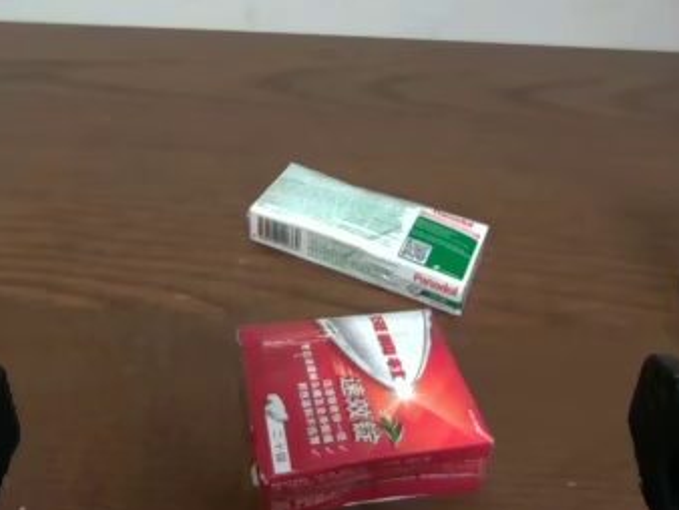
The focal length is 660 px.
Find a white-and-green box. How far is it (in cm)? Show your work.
Position in the image: (386, 239)
Endpoints: (259, 199), (475, 271)
Size in the image = √((475 − 259)² + (271 − 199)²) = 228 px
Actual size ≈ 11.7 cm
Depth = focal length × actual size / size in the image = 660 × 11.7 / 228 = 33.9 cm
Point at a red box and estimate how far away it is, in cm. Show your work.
Position in the image: (368, 428)
Endpoints: (251, 423), (471, 398)
Size in the image = √((471 − 251)² + (423 − 398)²) = 221 px
Actual size ≈ 8.3 cm
Depth = focal length × actual size / size in the image = 660 × 8.3 / 221 = 24.8 cm
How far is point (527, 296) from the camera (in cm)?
34.0
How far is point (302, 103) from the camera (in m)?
0.504
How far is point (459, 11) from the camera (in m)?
0.589
